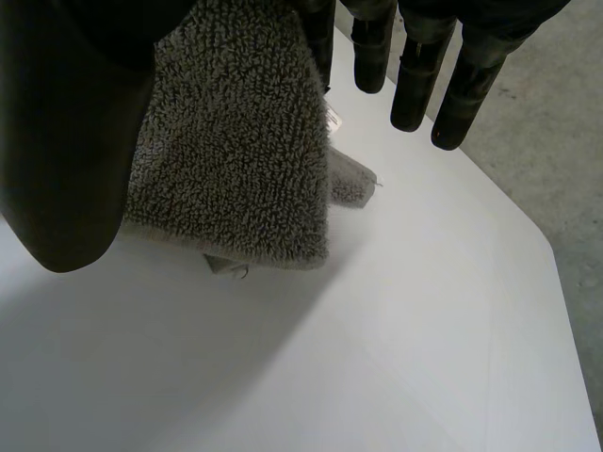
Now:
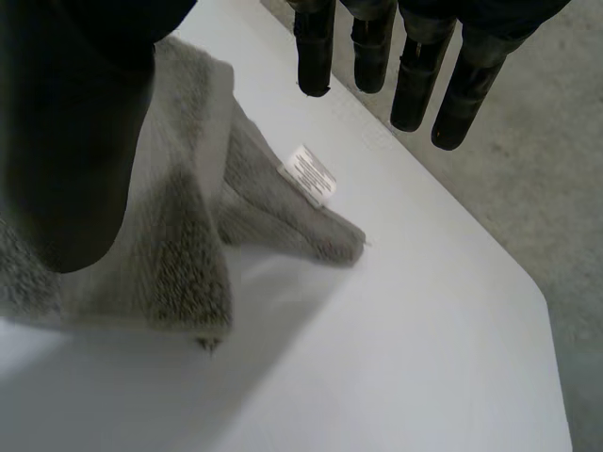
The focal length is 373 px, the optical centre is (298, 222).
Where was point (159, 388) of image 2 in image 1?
[162, 328]
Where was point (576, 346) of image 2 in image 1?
[580, 293]
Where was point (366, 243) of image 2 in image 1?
[377, 183]
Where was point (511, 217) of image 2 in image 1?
[517, 165]
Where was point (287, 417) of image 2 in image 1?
[308, 359]
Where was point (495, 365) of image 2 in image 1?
[511, 308]
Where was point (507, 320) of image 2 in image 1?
[519, 266]
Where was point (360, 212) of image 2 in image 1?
[367, 153]
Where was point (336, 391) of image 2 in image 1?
[358, 332]
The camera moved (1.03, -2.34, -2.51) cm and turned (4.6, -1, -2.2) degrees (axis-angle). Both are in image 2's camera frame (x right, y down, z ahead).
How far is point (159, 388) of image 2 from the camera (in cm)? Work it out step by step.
In image 1: (162, 328)
Lens distortion: small
Without the rotation = (162, 328) rotated by (-4.6, 1, 2.2) degrees = (161, 355)
Parallax in y = 355 - 388 = -33 px
Pixels from centre = 355 - 222 = 133 px
Depth = (focal length * move down - pixels from centre * move ahead) / parallax = (373 * (-2.34) - 133 * (-2.51)) / (-33) = (-872.82 - (-333.83)) / (-33) = -538.99 / (-33) = 16.3 cm
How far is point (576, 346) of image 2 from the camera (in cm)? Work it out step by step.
In image 1: (580, 293)
Lens distortion: small
Without the rotation = (580, 293) rotated by (-4.6, 1, 2.2) degrees = (593, 337)
Parallax in x = 593 - 576 = 17 px
Pixels from centre = 593 - 298 = 295 px
Depth = (focal length * move right - pixels from centre * move ahead) / parallax = (373 * 1.03 - 295 * (-2.51)) / 17 = (384.19 - (-740.45)) / 17 = 1124.64 / 17 = 66.2 cm
